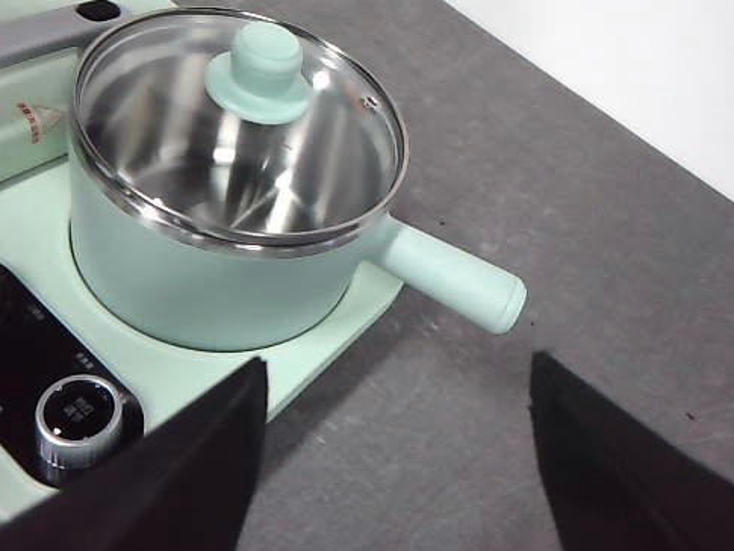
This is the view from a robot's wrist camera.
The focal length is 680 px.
[request] Left or right: which way does the steamer at (x=206, y=285) travel to reach the dials at (x=80, y=412) in this shot?
[reply] left
[request] Vertically in the image, from the dials at (x=80, y=412) to the steamer at (x=206, y=285): up or down?
[reply] up
